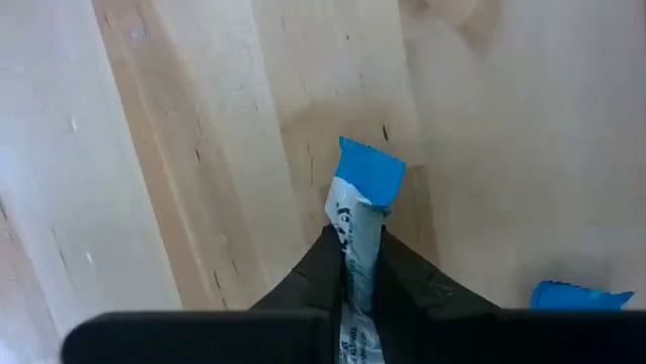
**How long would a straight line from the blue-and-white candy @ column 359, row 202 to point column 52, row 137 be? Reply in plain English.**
That's roughly 9.6 cm.

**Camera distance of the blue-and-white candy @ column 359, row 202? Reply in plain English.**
Estimated at 8.7 cm.

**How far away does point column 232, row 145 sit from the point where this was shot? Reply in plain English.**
Its depth is about 10.2 cm.

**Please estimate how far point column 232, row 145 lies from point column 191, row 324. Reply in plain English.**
Roughly 7.3 cm.

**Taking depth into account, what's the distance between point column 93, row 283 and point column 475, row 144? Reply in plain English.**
I get 13.3 cm.

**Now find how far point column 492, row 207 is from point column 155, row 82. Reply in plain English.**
Around 11.4 cm, point to point.

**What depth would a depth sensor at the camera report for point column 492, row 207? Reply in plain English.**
10.9 cm, roughly.

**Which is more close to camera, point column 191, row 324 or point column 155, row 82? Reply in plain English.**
Point column 191, row 324, it seems.

